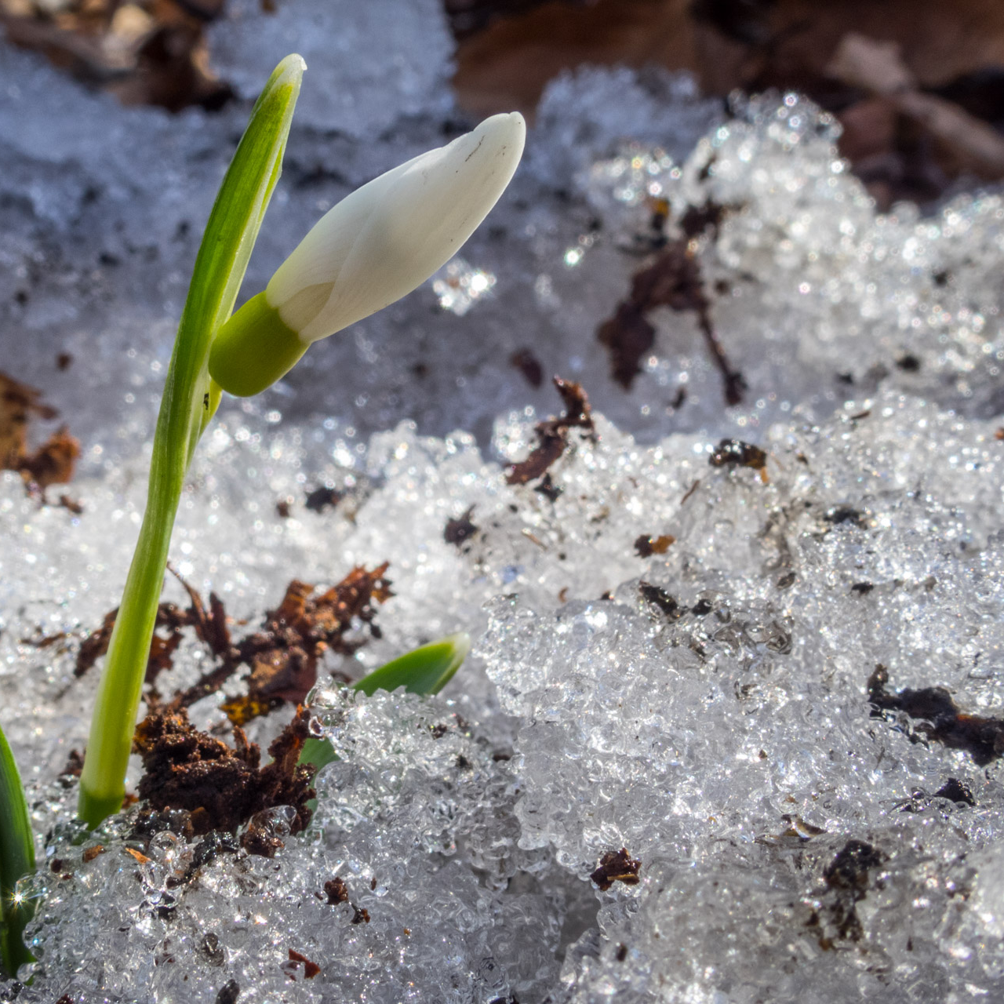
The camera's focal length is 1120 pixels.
What's the biggest dimension of the emerging green shoot at (180, 429)? Tell me briefly.
Answer: It's about 5.4 centimeters long.
Using depth, how far is the emerging green shoot at (180, 429) from the snowdrop flower at (369, 253)? Tell me briefly.
Answer: Around 1.8 centimeters.
longest dimension the snowdrop flower
Tell me briefly.
Answer: Somewhere around 2.5 centimeters.
